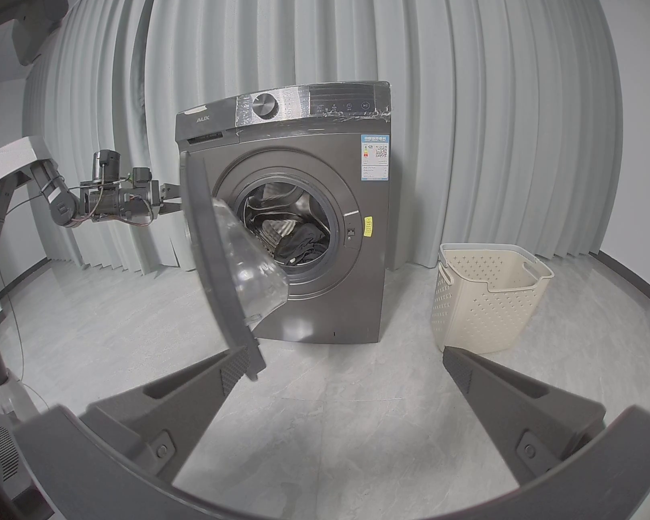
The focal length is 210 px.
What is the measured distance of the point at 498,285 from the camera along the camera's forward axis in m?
0.72

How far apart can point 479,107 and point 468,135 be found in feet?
0.53

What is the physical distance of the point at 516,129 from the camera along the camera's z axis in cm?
74.2

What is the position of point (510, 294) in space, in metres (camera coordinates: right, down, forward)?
(0.563, 0.116, 0.492)

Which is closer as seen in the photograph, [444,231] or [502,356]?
[502,356]

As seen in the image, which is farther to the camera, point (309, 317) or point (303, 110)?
point (309, 317)

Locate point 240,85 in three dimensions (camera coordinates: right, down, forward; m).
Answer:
(-0.433, -0.837, 0.779)

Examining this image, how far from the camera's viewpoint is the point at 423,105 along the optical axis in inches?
31.77

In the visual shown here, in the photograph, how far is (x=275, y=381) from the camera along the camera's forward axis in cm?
65.6

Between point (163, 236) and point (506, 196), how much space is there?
223.0 cm

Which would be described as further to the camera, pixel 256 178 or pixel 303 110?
pixel 256 178

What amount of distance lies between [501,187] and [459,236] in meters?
0.39

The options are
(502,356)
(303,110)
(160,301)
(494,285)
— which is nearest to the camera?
(303,110)

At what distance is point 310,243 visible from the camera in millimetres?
735

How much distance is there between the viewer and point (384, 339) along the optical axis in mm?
781

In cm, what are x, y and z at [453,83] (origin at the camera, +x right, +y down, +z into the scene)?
(60.7, -84.4, 67.6)

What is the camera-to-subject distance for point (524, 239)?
1032 millimetres

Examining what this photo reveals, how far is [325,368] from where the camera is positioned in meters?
0.69

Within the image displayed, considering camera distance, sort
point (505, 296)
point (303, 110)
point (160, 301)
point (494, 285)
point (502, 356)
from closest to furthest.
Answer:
point (303, 110) < point (505, 296) < point (502, 356) < point (494, 285) < point (160, 301)

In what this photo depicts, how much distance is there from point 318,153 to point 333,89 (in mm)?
155

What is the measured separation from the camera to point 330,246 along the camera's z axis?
581 millimetres

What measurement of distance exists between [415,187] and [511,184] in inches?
24.91

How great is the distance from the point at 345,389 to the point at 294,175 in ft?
2.16
